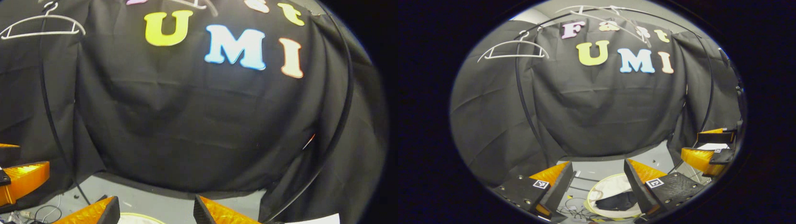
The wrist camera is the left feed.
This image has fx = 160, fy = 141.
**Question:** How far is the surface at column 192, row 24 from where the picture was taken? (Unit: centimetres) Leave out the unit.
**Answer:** 78.6

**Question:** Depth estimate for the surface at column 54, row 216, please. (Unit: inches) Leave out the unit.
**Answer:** 16.4

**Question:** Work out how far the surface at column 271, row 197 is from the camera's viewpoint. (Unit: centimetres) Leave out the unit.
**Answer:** 92.4

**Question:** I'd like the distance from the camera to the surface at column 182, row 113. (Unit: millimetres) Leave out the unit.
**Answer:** 883

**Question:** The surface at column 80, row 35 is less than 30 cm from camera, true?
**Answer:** nope

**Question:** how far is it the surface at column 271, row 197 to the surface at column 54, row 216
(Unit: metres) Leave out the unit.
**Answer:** 1.590

